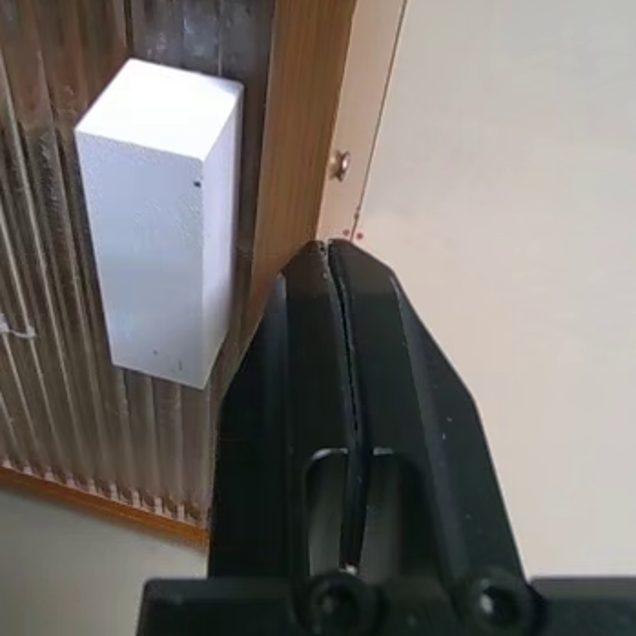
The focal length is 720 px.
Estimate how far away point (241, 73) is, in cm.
9.0
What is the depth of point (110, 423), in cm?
15.5
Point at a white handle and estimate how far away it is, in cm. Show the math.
Location: (155, 221)
Edge pixels: (88, 221), (235, 227)
Span in the image = √((235 - 88)² + (227 - 221)²) = 147 px
Real span ≈ 2.0 cm
Depth = focal length × real span / span in the image = 720 × 2.0 / 147 = 9.8 cm
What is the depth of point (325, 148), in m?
0.094
